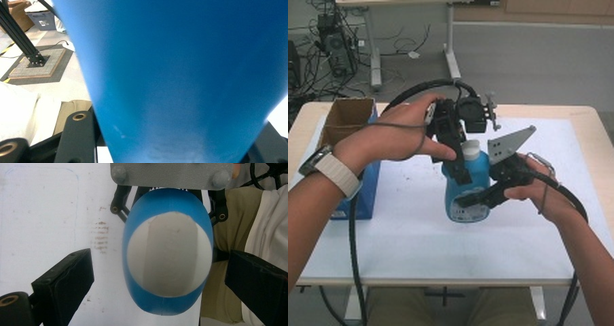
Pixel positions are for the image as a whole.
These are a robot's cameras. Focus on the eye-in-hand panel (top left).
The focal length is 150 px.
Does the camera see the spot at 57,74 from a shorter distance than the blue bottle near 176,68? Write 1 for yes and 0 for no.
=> 0
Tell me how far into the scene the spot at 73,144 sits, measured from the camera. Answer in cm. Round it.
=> ~6 cm
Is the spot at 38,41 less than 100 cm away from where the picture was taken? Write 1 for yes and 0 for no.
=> 0
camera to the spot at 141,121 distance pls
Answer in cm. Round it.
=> ~6 cm
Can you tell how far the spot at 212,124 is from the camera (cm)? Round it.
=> ~5 cm
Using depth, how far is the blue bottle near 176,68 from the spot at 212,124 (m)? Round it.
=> ~0.03 m
